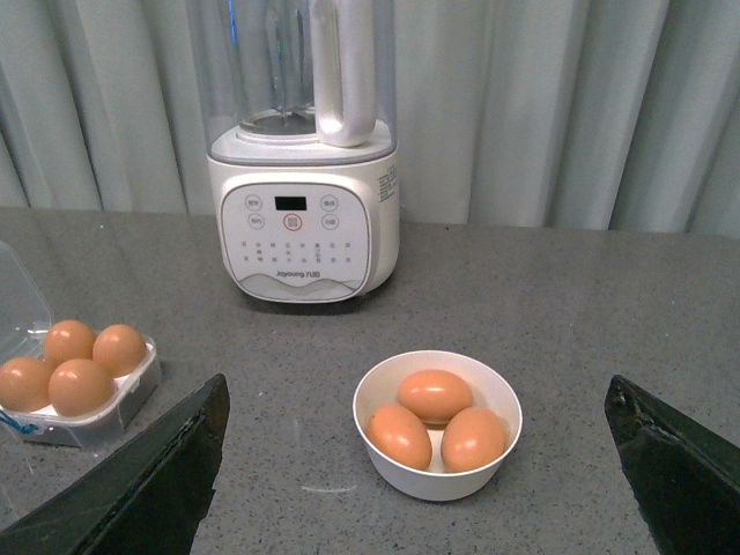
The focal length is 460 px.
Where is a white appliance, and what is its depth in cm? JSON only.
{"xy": [303, 220], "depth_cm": 44.1}
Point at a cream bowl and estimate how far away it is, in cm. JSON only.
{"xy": [438, 475], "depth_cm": 28.5}
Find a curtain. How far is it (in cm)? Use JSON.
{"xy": [554, 104], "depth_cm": 63.3}
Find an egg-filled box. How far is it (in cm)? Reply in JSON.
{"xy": [81, 400], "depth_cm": 33.9}
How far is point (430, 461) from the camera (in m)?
0.328
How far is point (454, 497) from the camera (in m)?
0.304
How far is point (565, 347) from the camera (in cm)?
45.4
